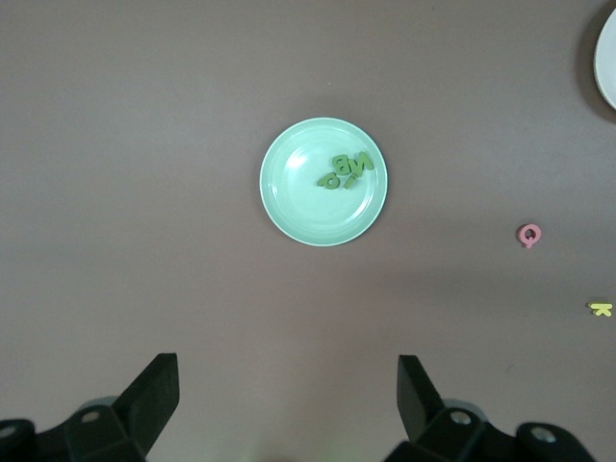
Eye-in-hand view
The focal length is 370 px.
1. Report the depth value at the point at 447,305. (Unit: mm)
632
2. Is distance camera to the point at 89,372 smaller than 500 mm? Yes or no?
no
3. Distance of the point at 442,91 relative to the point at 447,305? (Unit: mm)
348
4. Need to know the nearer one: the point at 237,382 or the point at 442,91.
point at 442,91
